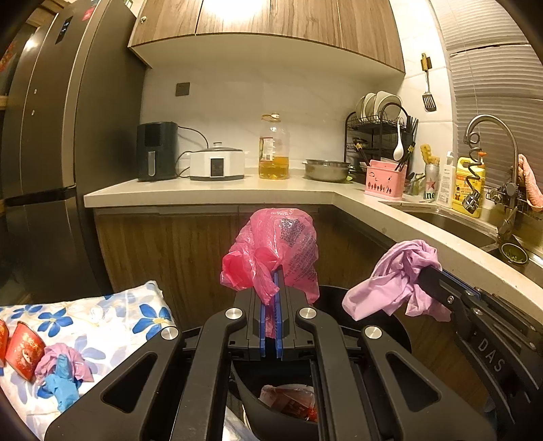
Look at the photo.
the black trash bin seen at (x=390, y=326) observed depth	232 mm.
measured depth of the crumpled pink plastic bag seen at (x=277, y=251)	121 mm.
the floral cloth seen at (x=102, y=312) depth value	286 mm.
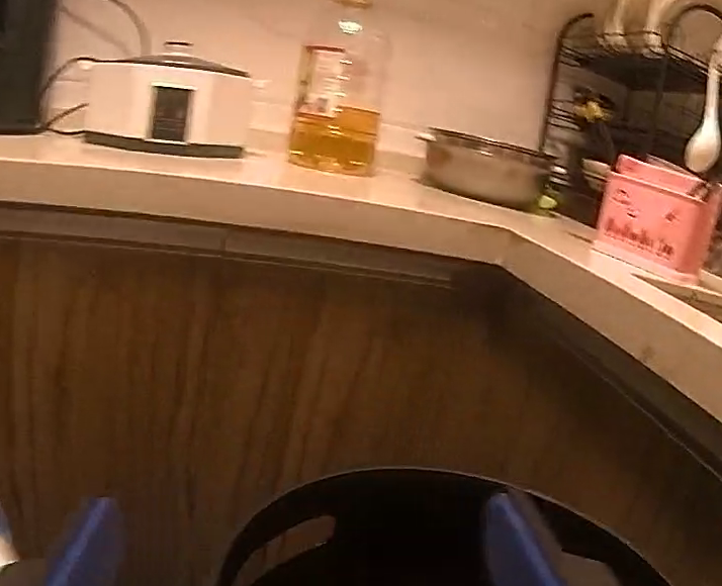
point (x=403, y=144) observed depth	1292 mm.
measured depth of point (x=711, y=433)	427 mm.
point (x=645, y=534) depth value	470 mm.
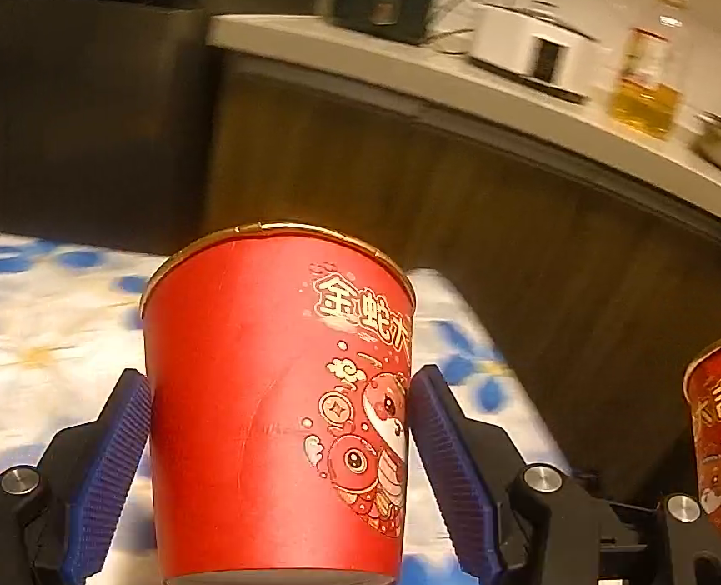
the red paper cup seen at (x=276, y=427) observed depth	98 mm.
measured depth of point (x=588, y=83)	931 mm.
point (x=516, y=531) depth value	73 mm.
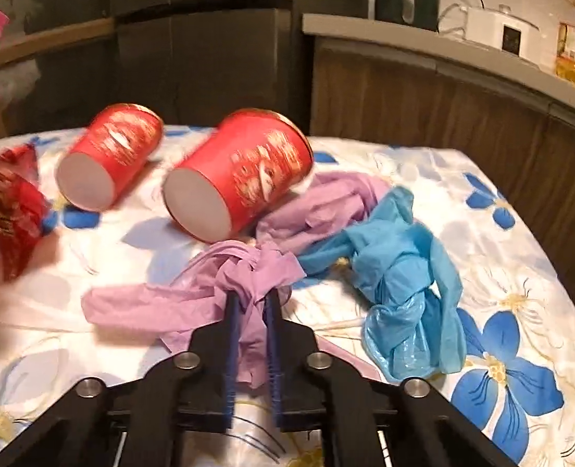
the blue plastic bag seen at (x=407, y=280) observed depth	131 mm.
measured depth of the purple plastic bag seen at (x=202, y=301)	137 mm.
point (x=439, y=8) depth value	772 mm.
